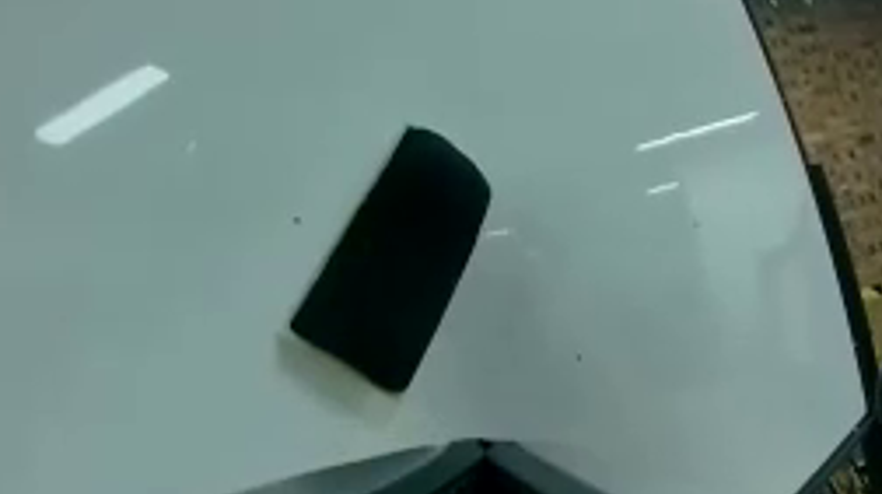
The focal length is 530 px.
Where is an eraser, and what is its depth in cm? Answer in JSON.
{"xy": [393, 261], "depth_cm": 24.5}
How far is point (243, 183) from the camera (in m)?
0.214
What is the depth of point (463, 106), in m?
0.303
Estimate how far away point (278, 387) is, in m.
0.196
